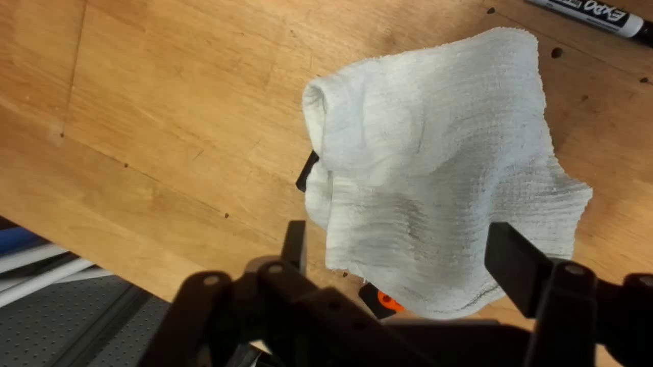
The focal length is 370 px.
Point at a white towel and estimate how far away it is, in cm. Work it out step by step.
Position in the image: (438, 166)
Opposite edges: (395, 55), (486, 303)
Apparent span = √((486 − 395)² + (303 − 55)²) = 264 px
True span ≈ 16.8 cm
Depth = focal length × true span / apparent span = 370 × 16.8 / 264 = 23.5 cm
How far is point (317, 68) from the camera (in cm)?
37.6
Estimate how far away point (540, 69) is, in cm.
34.1
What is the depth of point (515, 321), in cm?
40.4
